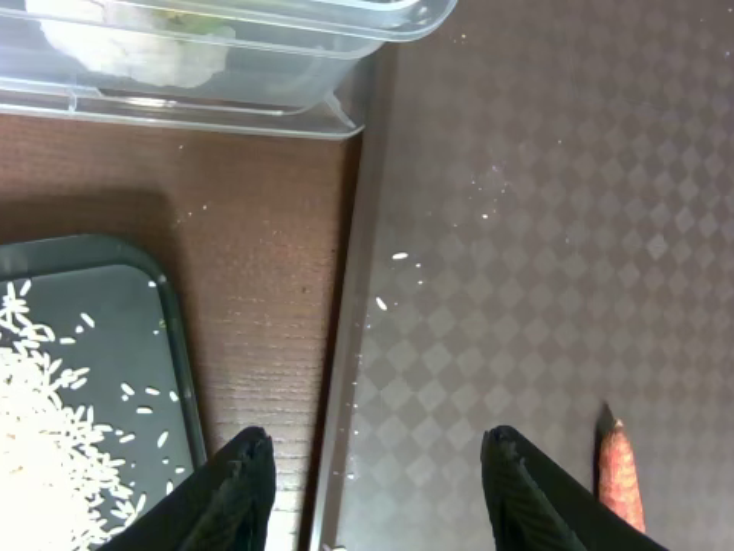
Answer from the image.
Q: For a straight-on approach to the carrot, what lateral and vertical repositioning does the gripper need first? A rough figure will do.
A: 12 cm right, then 13 cm down.
Q: fingertips to the brown serving tray at column 603, row 192 under 11 cm? (yes/no)
A: No.
Q: Which way must you shift to be aligned with the black tray at column 92, row 276: left or right?
A: Left.
Q: What advance is still needed to bring the fingertips level with the black tray at column 92, row 276? A rough figure will do.
A: 10 cm.
